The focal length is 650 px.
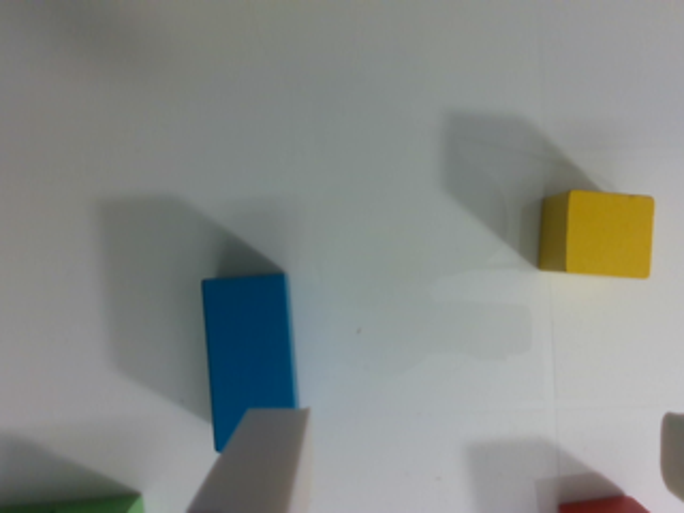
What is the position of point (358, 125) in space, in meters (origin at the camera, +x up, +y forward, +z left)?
(0.050, 0.251, -0.006)

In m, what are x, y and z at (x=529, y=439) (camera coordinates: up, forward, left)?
(-0.070, 0.250, -0.070)

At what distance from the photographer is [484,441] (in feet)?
0.821

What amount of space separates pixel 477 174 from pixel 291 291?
0.276ft

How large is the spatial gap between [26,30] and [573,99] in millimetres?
210

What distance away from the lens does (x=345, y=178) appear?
0.251 metres

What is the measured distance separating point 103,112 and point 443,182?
13.2 centimetres

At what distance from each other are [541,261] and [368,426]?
0.090 m

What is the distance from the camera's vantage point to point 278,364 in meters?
0.224

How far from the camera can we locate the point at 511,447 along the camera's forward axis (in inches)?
9.85

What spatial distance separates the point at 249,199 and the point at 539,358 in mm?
126

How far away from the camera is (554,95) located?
0.250 m

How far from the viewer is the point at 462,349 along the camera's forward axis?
250mm

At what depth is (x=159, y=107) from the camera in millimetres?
252

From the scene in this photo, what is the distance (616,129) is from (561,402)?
10.6cm

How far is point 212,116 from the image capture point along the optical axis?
0.251 metres

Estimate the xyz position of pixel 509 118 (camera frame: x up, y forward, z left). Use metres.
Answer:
(0.052, 0.250, -0.063)

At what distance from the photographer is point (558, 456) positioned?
0.820 feet
